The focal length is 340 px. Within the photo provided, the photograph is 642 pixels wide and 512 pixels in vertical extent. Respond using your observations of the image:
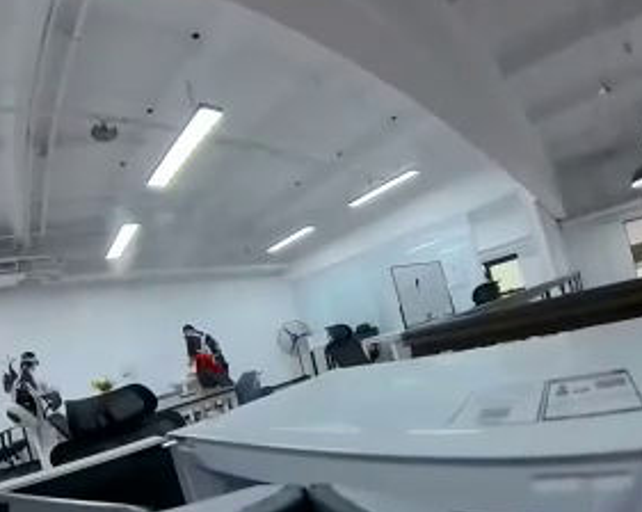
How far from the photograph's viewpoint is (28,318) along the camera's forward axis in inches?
160.21

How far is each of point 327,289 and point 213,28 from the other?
3833 millimetres

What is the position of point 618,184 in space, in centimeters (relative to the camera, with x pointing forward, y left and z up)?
(388.6, -396.8, 110.8)

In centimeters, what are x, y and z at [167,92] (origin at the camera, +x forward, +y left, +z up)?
(291.3, 136.3, 152.6)

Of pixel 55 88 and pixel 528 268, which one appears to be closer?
pixel 55 88

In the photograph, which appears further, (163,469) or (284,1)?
(284,1)

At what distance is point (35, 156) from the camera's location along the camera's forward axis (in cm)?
288.8

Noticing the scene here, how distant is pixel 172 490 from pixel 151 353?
5.081 m

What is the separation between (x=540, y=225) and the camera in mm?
4263

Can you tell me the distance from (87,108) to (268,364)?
3995 mm

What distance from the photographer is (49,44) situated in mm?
1969

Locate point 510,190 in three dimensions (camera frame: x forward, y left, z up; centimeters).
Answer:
(462.5, -267.9, 98.4)

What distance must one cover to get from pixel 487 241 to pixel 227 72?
3.925 metres

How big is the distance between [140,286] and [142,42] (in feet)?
12.087

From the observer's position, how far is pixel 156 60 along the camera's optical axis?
2.574 m

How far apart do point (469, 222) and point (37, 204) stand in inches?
226.54

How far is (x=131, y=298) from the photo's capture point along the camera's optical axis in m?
4.851

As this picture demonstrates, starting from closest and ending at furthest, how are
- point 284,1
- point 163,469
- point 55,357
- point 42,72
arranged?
point 163,469
point 284,1
point 42,72
point 55,357

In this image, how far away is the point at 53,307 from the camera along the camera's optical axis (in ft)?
14.140

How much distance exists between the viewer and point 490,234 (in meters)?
4.720

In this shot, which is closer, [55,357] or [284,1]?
[284,1]

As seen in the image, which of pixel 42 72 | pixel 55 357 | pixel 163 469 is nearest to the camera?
pixel 163 469

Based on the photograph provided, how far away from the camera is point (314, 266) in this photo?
5.547 m
